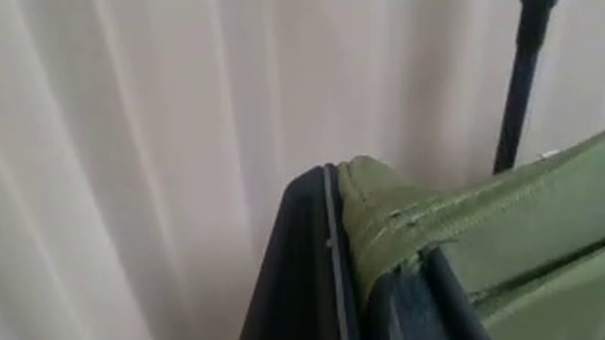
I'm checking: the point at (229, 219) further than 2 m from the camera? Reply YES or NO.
NO

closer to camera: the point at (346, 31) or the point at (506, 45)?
The point at (346, 31) is the nearer one.

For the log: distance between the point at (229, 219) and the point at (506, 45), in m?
It's about 0.486 m.

